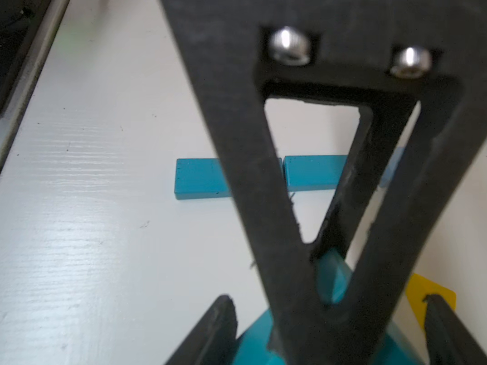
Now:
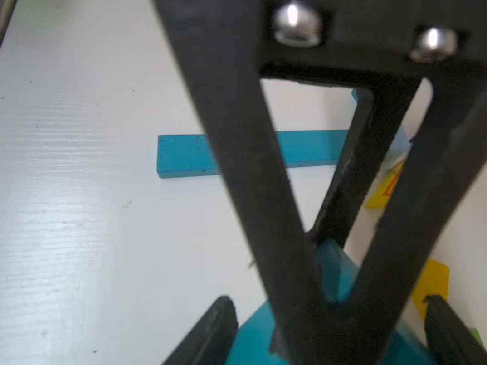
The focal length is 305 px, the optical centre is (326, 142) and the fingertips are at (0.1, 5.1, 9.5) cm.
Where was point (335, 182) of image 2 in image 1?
[337, 194]
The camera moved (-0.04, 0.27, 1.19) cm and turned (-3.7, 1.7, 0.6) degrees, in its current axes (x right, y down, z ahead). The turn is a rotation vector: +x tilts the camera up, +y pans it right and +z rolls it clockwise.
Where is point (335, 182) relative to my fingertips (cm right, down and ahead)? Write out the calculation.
Match in image 1: (337, 194)
Lens distortion: small
Without the rotation = (337, 194) rotated by (3.7, -1.7, -0.6) degrees = (328, 174)
Parallax in y = 174 - 182 = -8 px, too small to triangulate
Depth by eye ≈ 10.2 cm
Right of the camera = (x - centre x) × depth / focal length = (335 - 326) × 10.2 / 305 = 0.3 cm
Down from the camera = (y - centre y) × depth / focal length = (182 - 142) × 10.2 / 305 = 1.3 cm
Offset = (right, down, depth) - fingertips = (0.3, 1.3, 10.2) - (0.1, 5.1, 9.5) = (0.2, -3.8, 0.7) cm
Would closing now pinch that exact spot? no
